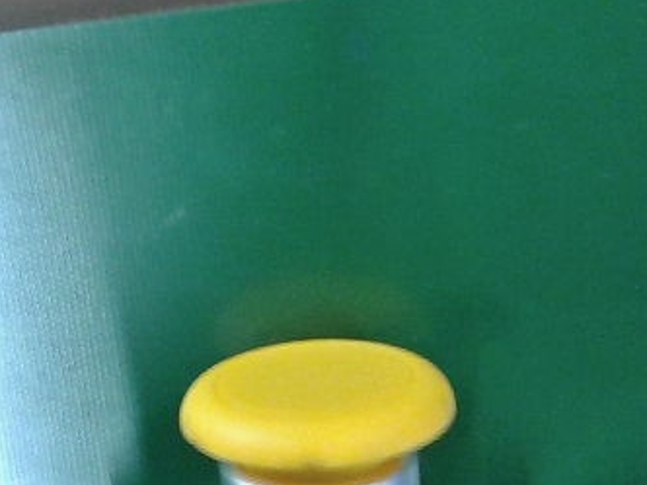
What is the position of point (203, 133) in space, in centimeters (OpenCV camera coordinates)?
(-1.9, -1.8, 14.6)

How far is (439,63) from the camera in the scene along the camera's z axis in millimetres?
144

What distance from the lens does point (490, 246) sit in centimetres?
14.9

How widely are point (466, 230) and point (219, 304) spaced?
42mm

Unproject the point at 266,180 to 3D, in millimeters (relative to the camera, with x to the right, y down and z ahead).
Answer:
(-9, -10, 147)

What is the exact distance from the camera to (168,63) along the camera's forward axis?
0.144 meters

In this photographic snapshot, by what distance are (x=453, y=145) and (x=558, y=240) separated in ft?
0.074

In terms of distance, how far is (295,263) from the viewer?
150mm

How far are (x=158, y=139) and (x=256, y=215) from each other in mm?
20

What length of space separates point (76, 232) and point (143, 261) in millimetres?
12

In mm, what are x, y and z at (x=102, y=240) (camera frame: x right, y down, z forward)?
(-37, 0, 149)

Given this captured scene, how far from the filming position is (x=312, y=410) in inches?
5.20

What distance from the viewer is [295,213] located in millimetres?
148

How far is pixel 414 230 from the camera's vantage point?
0.149 m

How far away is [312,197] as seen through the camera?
0.485ft

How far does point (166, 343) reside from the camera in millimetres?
152

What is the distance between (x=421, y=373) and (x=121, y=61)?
2.68 inches

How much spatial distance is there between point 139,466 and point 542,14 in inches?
3.89
